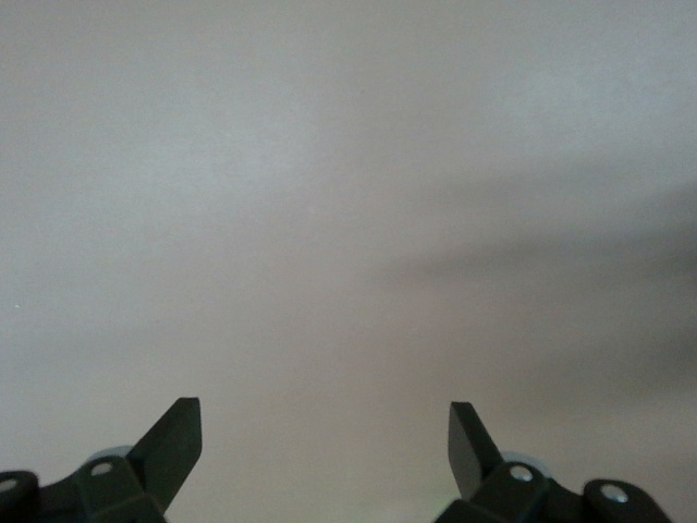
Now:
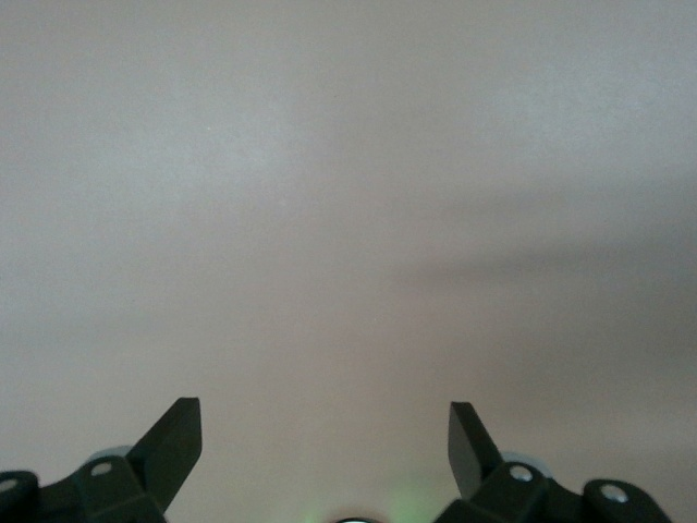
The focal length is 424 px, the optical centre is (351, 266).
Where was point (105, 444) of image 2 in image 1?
hidden
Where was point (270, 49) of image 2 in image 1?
[291, 46]
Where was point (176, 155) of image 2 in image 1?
[196, 165]
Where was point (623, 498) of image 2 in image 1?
on the gripper
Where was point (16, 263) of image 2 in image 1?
[34, 287]
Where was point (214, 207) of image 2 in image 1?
[237, 218]
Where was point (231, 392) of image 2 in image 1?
[264, 413]
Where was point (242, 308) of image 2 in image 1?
[272, 324]
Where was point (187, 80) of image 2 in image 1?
[204, 84]
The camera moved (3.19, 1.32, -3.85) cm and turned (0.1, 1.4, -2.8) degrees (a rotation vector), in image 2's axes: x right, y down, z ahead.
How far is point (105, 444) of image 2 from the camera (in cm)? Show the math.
Match in image 1: hidden, so can't triangulate
Depth ≈ 65.0 cm
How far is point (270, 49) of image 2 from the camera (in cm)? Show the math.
Match in image 1: (291, 46)
Lens distortion: small
With the camera's turn undone = (291, 46) rotated by (-0.1, -1.4, 2.8) degrees = (291, 43)
Shift in x = 291 - 270 = 21 px
Pixels from centre = 291 - 351 = -60 px
Depth = (focal length * move right - pixels from centre * move ahead) / shift = (424 * 3.19 - (-60) * (-3.85)) / 21 = (1352.56 - 231) / 21 = 1121.56 / 21 = 53.4 cm
